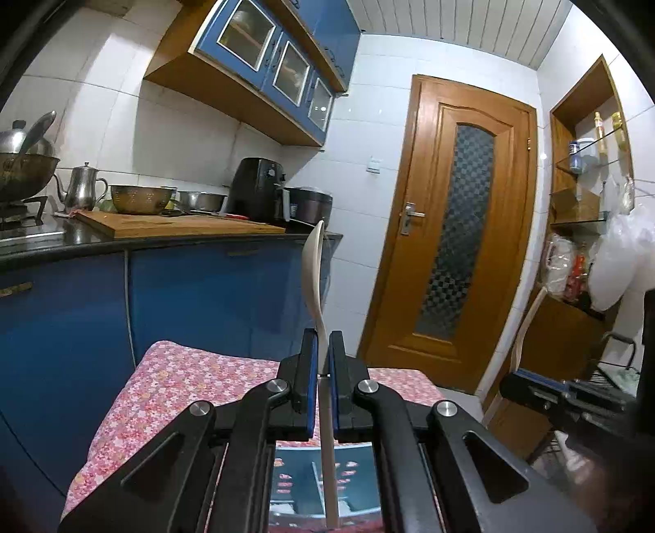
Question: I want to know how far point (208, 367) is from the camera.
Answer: ~0.386 meters

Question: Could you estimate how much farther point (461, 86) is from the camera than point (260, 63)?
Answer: ~0.386 meters

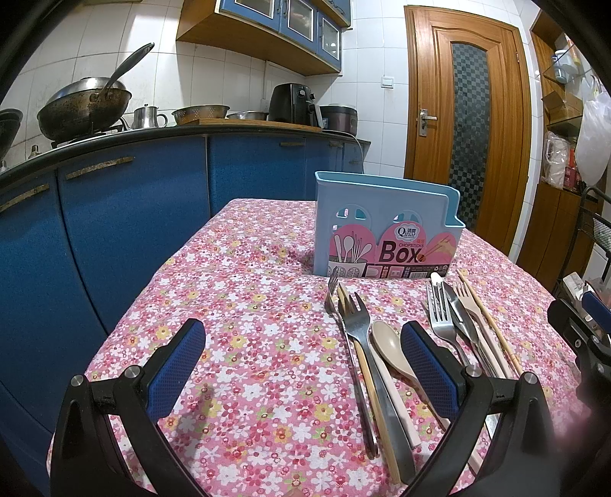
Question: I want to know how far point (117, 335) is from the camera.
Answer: ~0.154 meters

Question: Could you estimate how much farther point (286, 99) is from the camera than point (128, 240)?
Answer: ~0.617 meters

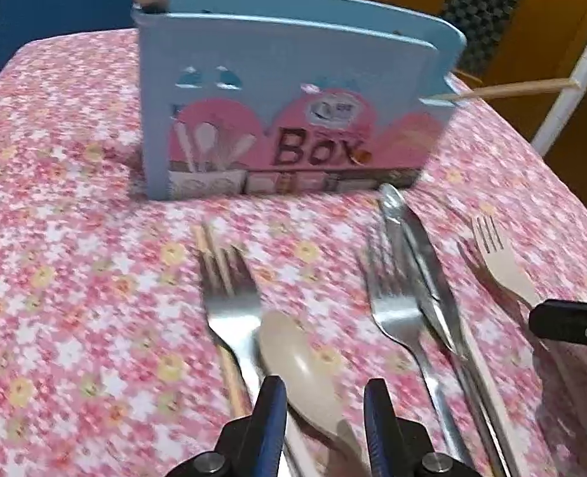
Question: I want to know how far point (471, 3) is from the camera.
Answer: ~1.129 meters

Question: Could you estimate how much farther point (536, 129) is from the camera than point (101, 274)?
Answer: ~1.179 meters

